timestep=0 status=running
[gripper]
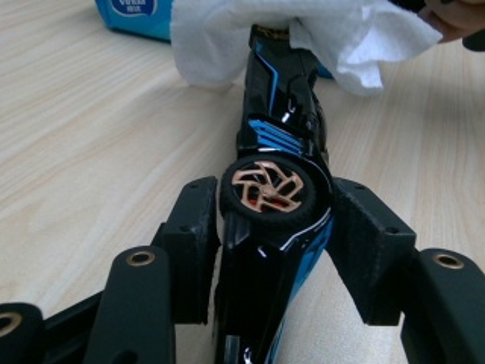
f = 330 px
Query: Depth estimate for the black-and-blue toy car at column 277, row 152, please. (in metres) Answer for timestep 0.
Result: 0.093 m
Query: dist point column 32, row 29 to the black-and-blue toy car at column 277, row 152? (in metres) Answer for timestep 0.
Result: 0.245 m
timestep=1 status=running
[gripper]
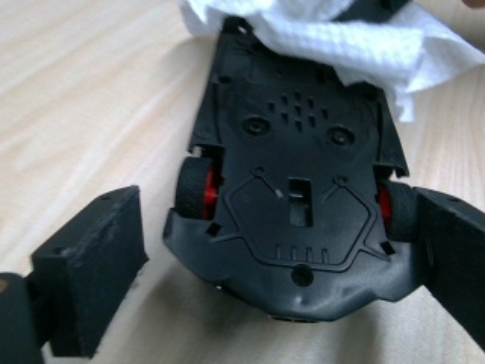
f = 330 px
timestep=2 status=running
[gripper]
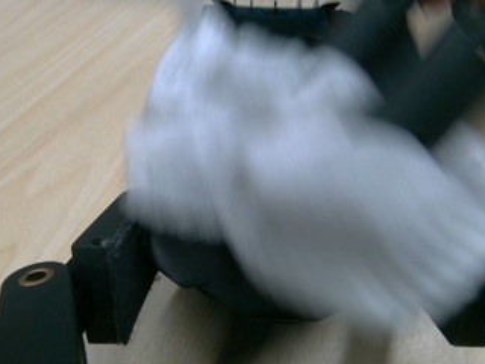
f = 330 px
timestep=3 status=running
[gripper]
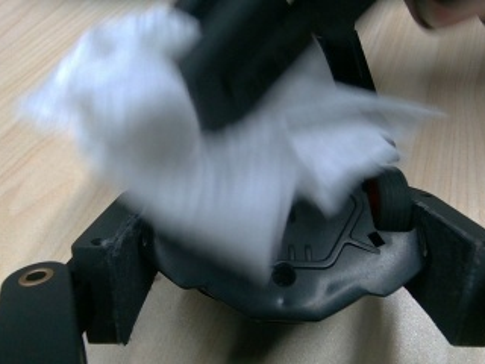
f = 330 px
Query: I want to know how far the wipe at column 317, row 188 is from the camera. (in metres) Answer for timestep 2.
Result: 0.045 m
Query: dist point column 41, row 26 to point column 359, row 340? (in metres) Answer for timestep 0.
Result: 0.291 m
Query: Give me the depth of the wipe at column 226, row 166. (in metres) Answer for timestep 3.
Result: 0.064 m
